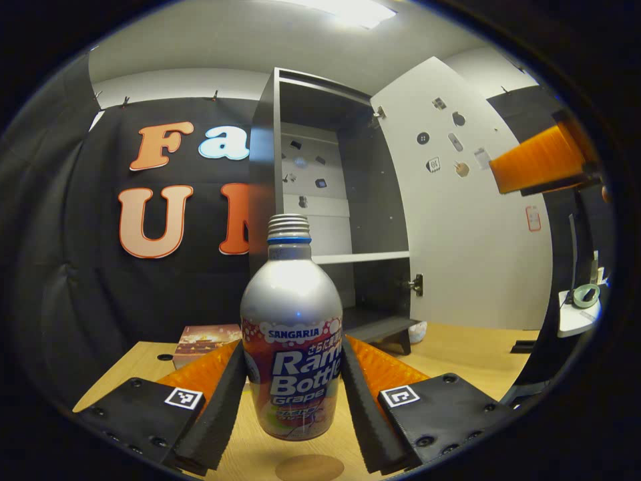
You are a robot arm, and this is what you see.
(1) How far is the surface at 299,324 from where the picture was taken?
[1] 9.0 cm [2] 13.9 cm
Solution: [1] 9.0 cm
(2) Determine whether the surface at 195,278 is located at a distance greater than 100 cm from the camera.
[1] Yes [2] No
Solution: [2] No
(3) In this photo, does the surface at 415,292 lie less than 26 cm from the point the shot was taken from?
[1] Yes [2] No
Solution: [2] No
(4) Which of these two is further from the camera: the surface at 433,141, the surface at 393,389?
[1] the surface at 433,141 [2] the surface at 393,389
Solution: [1] the surface at 433,141
(5) Depth check: which is nearer the camera, the surface at 316,279 or the surface at 173,182?
[1] the surface at 173,182 [2] the surface at 316,279
Solution: [2] the surface at 316,279
